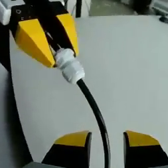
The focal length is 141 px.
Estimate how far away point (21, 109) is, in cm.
24.4
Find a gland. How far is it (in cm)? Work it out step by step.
Position in the image: (69, 65)
Edges: (60, 71), (78, 60)
Span in the image = sqrt((78 - 60)^2 + (71 - 60)^2) = 21 px
True span ≈ 1.8 cm
Depth = focal length * true span / span in the image = 141 * 1.8 / 21 = 12.1 cm
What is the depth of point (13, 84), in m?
0.288
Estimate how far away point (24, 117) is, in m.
0.234
